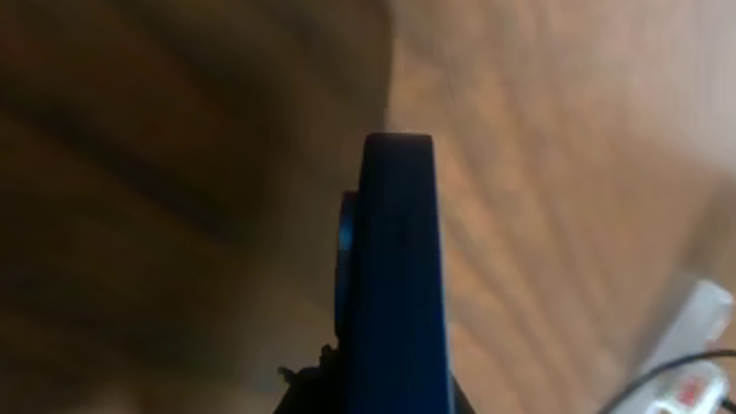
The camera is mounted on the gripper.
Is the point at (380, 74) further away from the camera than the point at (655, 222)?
No.
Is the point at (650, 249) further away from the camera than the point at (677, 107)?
Yes.
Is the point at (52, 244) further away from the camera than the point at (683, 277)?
No.
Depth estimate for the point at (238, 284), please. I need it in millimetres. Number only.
90
